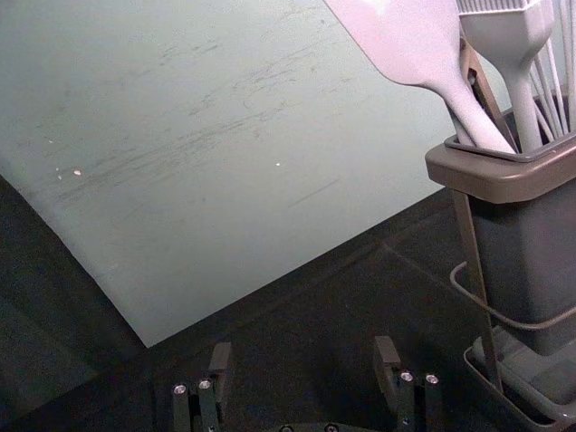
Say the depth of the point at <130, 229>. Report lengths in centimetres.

65.3 centimetres

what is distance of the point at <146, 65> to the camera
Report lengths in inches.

22.9 inches

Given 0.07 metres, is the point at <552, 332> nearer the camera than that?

nope

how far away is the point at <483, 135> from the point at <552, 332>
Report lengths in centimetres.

11.0 centimetres

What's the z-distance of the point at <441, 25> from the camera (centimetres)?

15.2 centimetres

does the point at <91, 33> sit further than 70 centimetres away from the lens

nope

